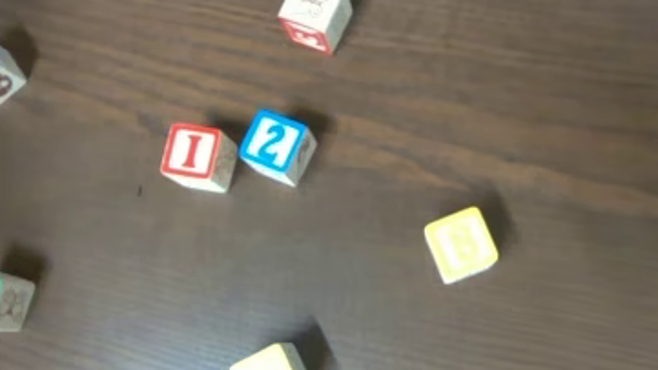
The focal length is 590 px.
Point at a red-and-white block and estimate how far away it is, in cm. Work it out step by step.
Pixel: (197, 166)
Edges: (167, 149), (234, 166)
Span in the image = √((234 − 167)² + (166 − 149)²) = 69 px
Physical span ≈ 3.8 cm
Distance from the camera = focal length × physical span / span in the image = 590 × 3.8 / 69 = 32.5 cm
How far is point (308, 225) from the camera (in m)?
0.343
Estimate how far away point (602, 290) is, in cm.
31.5
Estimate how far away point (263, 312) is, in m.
0.337
